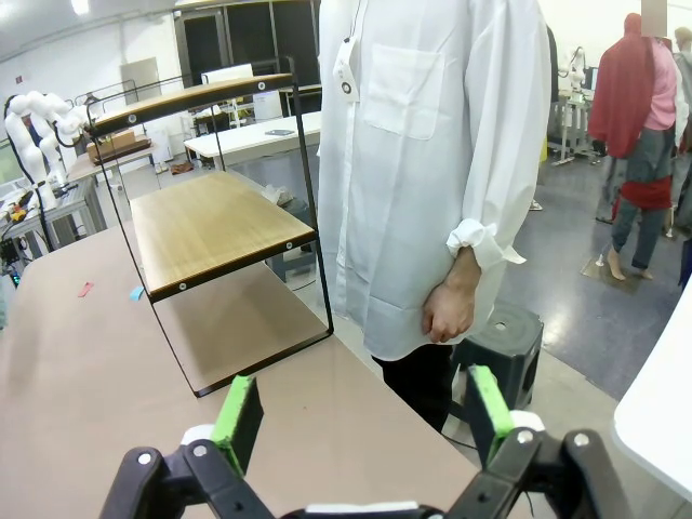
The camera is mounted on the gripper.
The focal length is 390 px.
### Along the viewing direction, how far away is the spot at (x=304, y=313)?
591 millimeters

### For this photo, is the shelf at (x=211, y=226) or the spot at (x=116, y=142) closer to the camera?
the shelf at (x=211, y=226)

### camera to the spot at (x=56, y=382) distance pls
476 millimeters

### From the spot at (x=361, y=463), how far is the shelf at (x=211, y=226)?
350 millimeters

